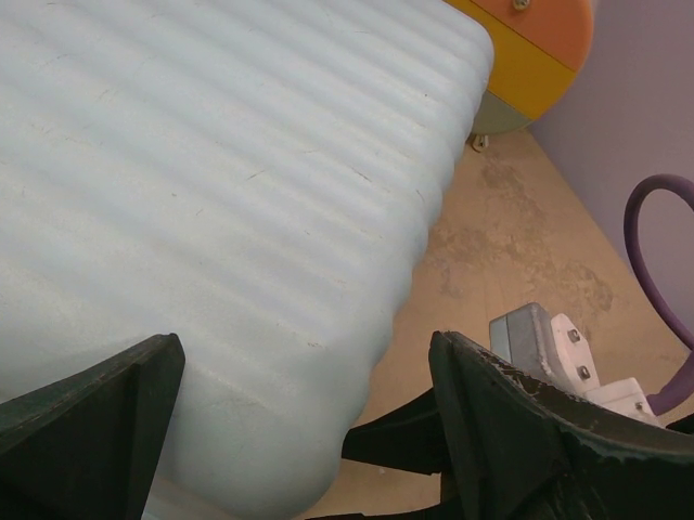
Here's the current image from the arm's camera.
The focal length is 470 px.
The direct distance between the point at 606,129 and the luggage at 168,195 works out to 762 mm.
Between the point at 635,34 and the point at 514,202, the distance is 303 mm.
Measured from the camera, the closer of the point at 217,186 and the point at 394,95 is the point at 217,186.
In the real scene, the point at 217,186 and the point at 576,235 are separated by 654 mm, point to point.
